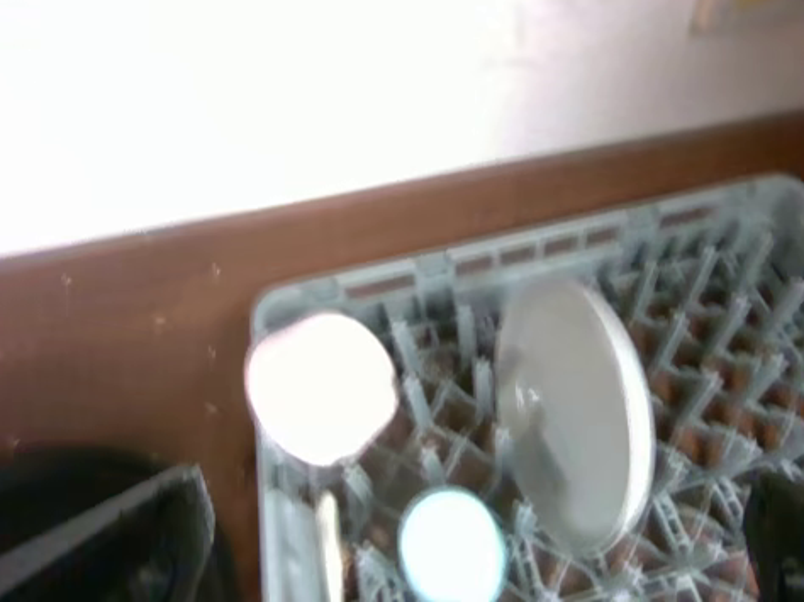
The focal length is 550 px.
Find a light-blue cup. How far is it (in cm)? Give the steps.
Location: (453, 557)
Opposite edges: (399, 544), (504, 544)
Span in the image = 504 - 399 = 105 px
Actual span ≈ 6.5 cm
Distance from the camera = focal length × actual span / span in the image = 550 × 6.5 / 105 = 34.0 cm
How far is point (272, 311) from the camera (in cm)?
45.3
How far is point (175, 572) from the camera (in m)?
0.09
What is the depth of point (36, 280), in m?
0.61
